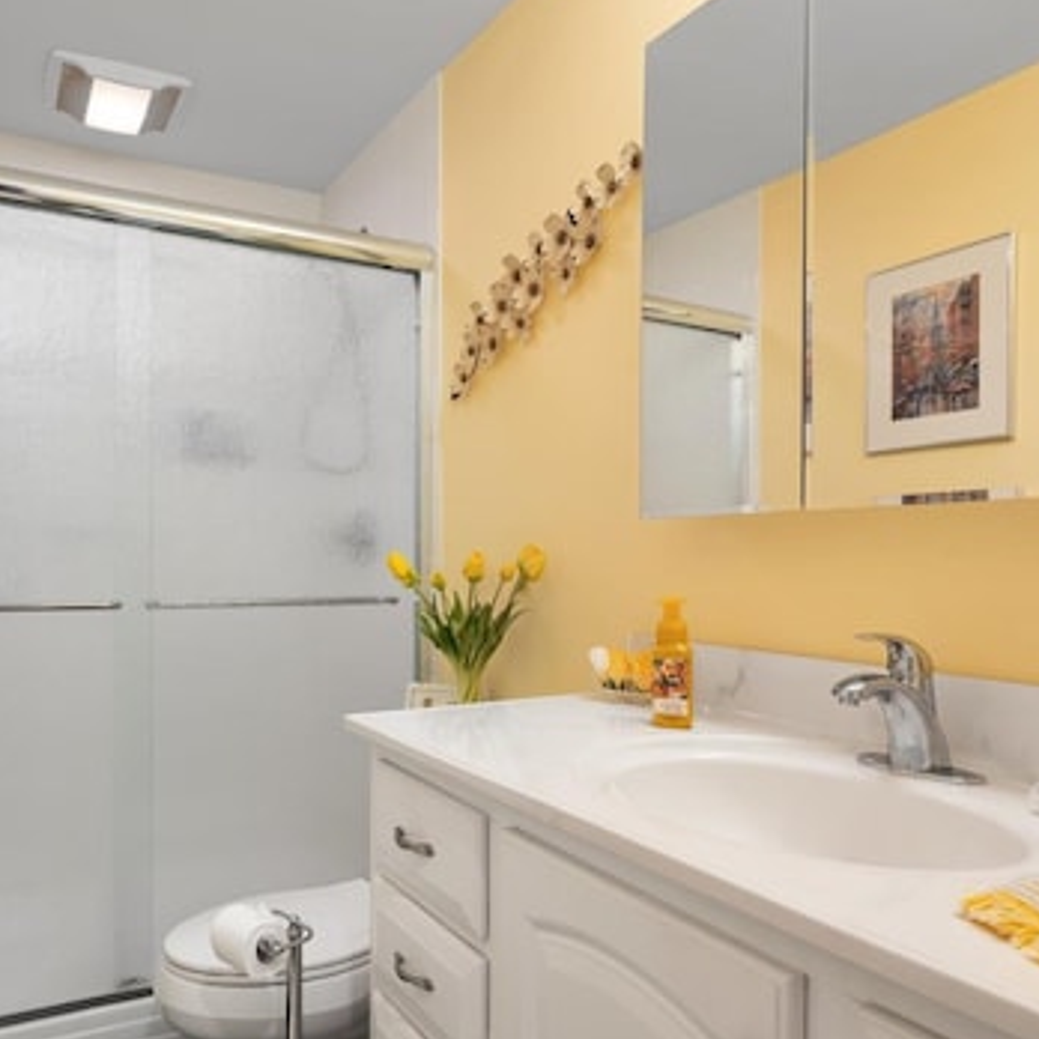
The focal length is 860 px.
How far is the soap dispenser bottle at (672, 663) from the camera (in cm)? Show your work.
Endpoints: (672, 596), (672, 729)
Real span: about 20.0 cm
Span in pixels = 729 - 596 = 133 px
Distance = focal length * real span / span in pixels = 860 * 20.0 / 133 = 129.3 cm
